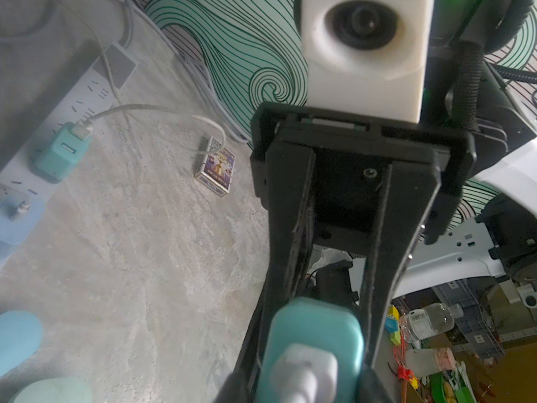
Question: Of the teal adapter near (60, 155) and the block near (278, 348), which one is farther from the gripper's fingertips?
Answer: the teal adapter

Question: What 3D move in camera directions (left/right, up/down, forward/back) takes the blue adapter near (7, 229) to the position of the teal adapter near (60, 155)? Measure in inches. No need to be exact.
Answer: right by 0 inches / up by 2 inches / forward by 2 inches

